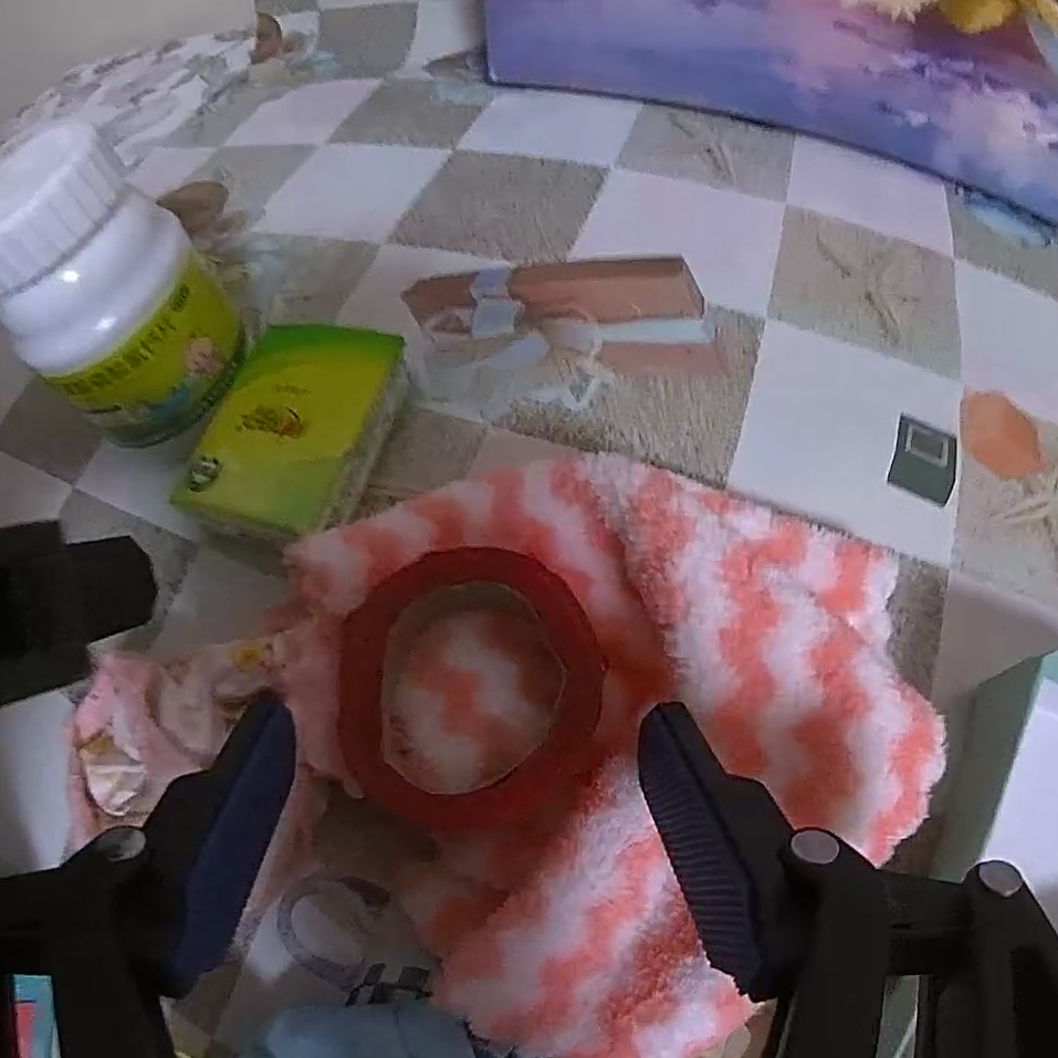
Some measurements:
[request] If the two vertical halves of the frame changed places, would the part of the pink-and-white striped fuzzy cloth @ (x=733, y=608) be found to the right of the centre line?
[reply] no
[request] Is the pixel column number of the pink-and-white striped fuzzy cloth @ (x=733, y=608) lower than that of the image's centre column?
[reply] no
